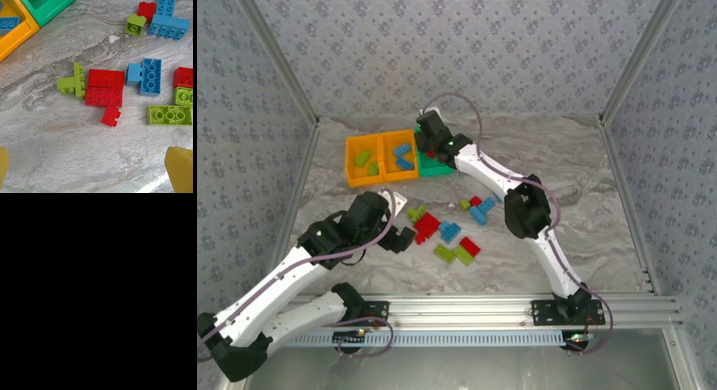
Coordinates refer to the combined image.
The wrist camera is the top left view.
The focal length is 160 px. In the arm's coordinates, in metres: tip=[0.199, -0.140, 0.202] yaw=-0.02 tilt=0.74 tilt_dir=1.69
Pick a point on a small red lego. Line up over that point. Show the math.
Small red lego: at (111, 115)
Where the gripper would land: (99, 147)
Gap right in the picture ≈ 0.021 m
Gap up in the picture ≈ 0.048 m
Picture right, in the arm's axes = (cos(yaw), sin(yaw)) = (cos(-0.02), sin(-0.02)) = (1.000, -0.020)
Picture up, in the arm's axes = (-sin(yaw), cos(yaw)) = (0.020, 1.000)
Move = gap right · picture right + gap up · picture up = 0.021 · (1.000, -0.020) + 0.048 · (0.020, 1.000) = (0.022, 0.048) m
Target = tip + move = (0.199, -0.140) + (0.022, 0.048) = (0.221, -0.092) m
Length of the move = √(0.022² + 0.048²) = 0.053 m
Lined up already (within 0.02 m)? 0.053 ≥ 0.02, so no
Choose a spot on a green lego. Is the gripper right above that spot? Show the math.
Green lego: at (73, 82)
Where the gripper would land: (99, 147)
Gap right in the picture ≈ -0.042 m
Gap up in the picture ≈ 0.107 m
Picture right, in the arm's axes = (cos(yaw), sin(yaw)) = (cos(-0.02), sin(-0.02)) = (1.000, -0.020)
Picture up, in the arm's axes = (-sin(yaw), cos(yaw)) = (0.020, 1.000)
Move = gap right · picture right + gap up · picture up = -0.042 · (1.000, -0.020) + 0.107 · (0.020, 1.000) = (-0.040, 0.108) m
Target = tip + move = (0.199, -0.140) + (-0.040, 0.108) = (0.159, -0.032) m
Length of the move = √((-0.040)² + 0.108²) = 0.115 m
Lined up (within 0.02 m)? 0.115 ≥ 0.02, so no
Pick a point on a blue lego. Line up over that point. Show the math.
Blue lego: at (150, 77)
Where the gripper would land: (99, 147)
Gap right in the picture ≈ 0.092 m
Gap up in the picture ≈ 0.118 m
Picture right, in the arm's axes = (cos(yaw), sin(yaw)) = (cos(-0.02), sin(-0.02)) = (1.000, -0.020)
Picture up, in the arm's axes = (-sin(yaw), cos(yaw)) = (0.020, 1.000)
Move = gap right · picture right + gap up · picture up = 0.092 · (1.000, -0.020) + 0.118 · (0.020, 1.000) = (0.094, 0.116) m
Target = tip + move = (0.199, -0.140) + (0.094, 0.116) = (0.293, -0.024) m
Length of the move = √(0.094² + 0.116²) = 0.149 m
Lined up already (within 0.02 m)? 0.149 ≥ 0.02, so no
